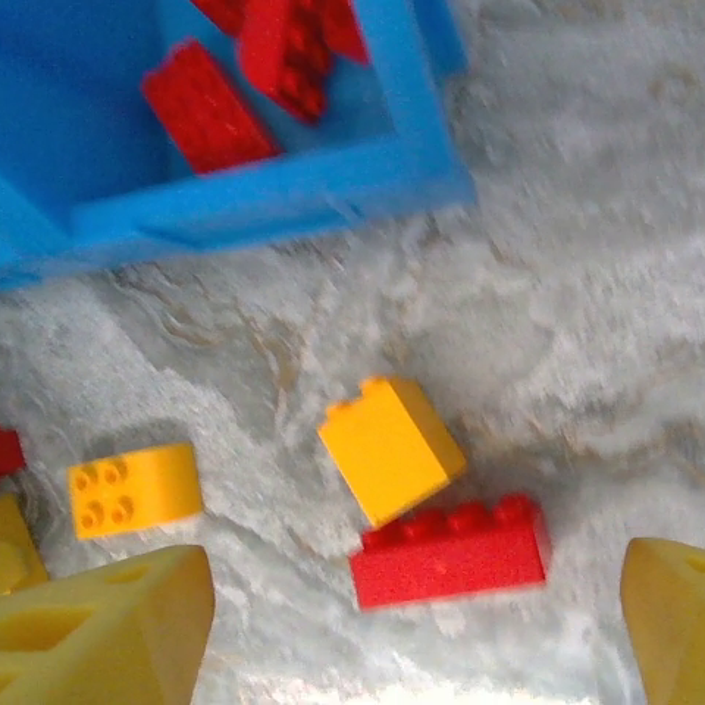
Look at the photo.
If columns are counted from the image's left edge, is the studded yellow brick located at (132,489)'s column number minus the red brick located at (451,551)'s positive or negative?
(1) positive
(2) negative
(2)
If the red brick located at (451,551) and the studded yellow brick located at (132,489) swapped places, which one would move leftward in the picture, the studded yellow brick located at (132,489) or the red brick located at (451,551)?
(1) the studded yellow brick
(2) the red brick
(2)
